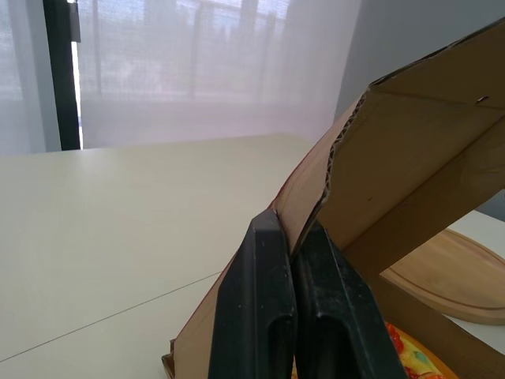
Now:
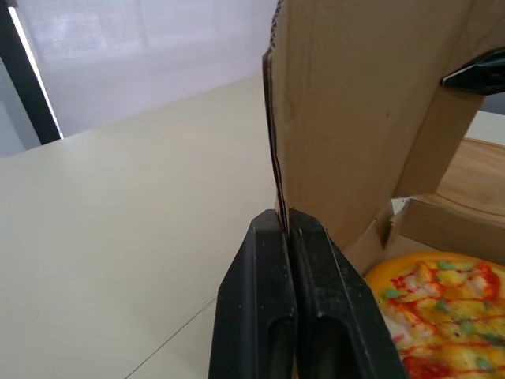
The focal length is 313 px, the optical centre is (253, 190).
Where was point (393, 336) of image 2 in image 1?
hidden
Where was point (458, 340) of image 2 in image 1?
out of view
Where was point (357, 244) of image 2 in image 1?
hidden
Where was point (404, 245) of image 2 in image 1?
hidden
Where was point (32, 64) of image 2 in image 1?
[76, 86]
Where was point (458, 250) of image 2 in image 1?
hidden
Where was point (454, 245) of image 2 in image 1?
hidden
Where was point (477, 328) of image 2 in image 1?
out of view
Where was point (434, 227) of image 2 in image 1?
hidden
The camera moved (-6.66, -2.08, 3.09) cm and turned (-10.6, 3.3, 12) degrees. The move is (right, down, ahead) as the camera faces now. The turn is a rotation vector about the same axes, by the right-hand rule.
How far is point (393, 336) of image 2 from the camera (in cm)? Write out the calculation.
Match in image 1: hidden, so can't triangulate
Depth by eye ≈ 20.0 cm
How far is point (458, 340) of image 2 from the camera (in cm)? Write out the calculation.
Match in image 1: out of view, so can't triangulate
Depth by eye ≈ 19.9 cm
